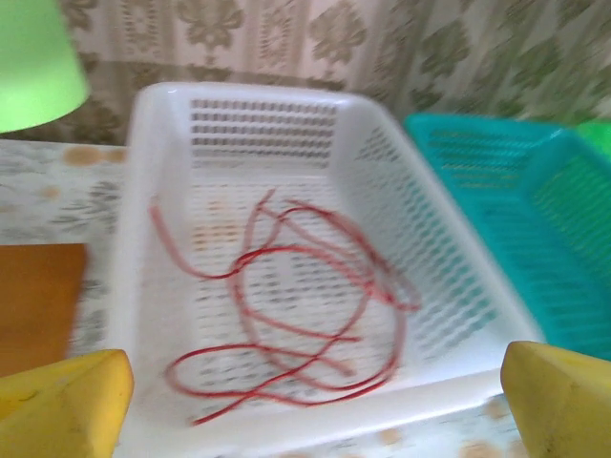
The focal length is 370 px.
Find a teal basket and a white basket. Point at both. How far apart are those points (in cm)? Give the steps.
Teal basket: at (531, 185), depth ≈ 52.5 cm
White basket: at (213, 145), depth ≈ 42.4 cm
Offset across the image ≈ 42.7 cm
Depth offset = 52.5 - 42.4 = 10.1 cm
Total distance = √(offset across the image² + depth offset²) = √(42.7² + 10.1²) = 43.9 cm
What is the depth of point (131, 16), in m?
0.376
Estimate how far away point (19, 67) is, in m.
0.173
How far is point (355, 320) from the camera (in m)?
0.343
